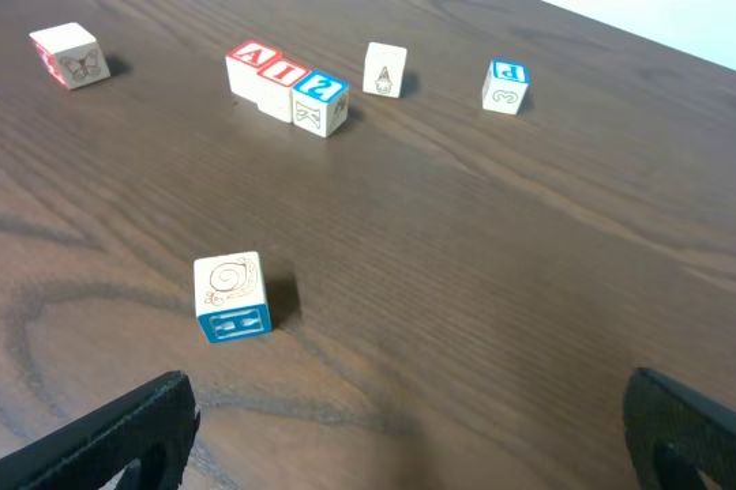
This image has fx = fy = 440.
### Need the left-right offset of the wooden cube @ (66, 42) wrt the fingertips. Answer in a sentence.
The horizontal offset in the image from the tool tip to the wooden cube @ (66, 42) is 230 millimetres left.

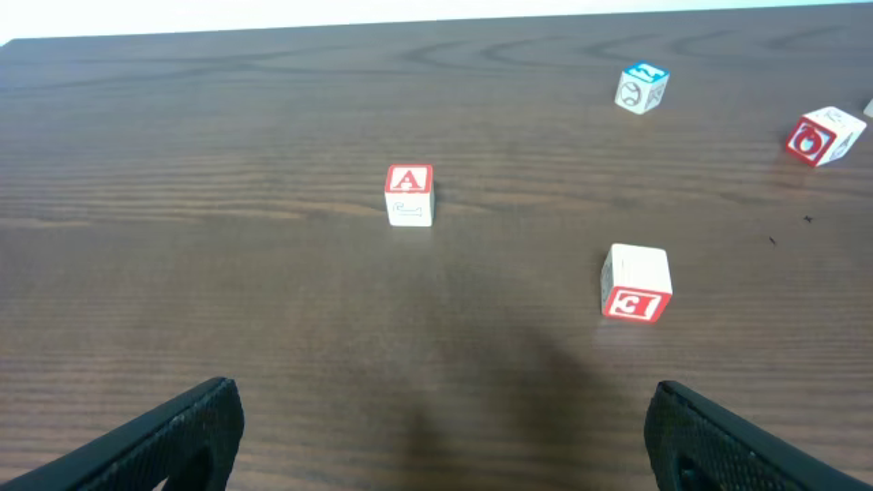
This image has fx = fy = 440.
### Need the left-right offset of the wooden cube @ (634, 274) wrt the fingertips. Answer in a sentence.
The horizontal offset in the image from the tool tip to the wooden cube @ (634, 274) is 105 millimetres right.

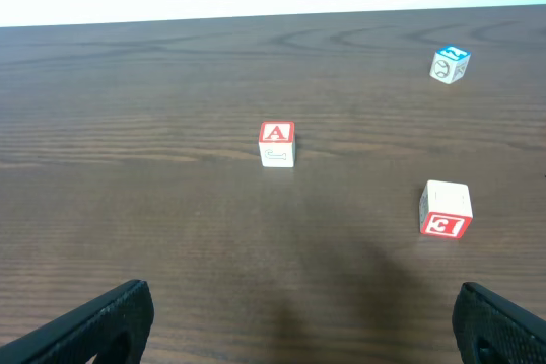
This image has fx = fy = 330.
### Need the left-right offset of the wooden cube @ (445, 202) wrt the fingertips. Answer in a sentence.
The horizontal offset in the image from the tool tip to the wooden cube @ (445, 202) is 105 millimetres right.

